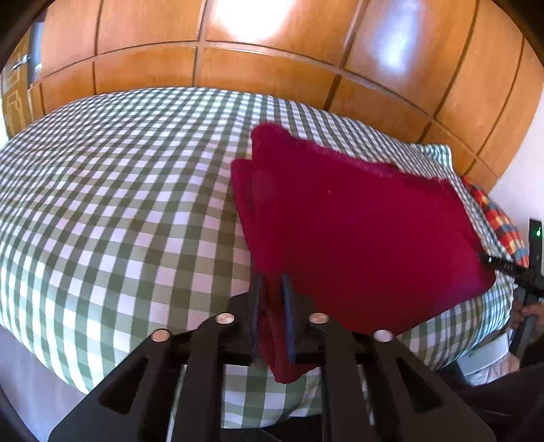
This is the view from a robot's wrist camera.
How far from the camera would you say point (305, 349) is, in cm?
About 6.6 cm
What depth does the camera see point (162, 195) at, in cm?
About 18.5 cm
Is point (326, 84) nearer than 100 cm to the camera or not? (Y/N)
Y
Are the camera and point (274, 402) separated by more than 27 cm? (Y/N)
N
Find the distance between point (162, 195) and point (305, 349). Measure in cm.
About 18.6 cm
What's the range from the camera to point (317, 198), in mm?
About 200 mm
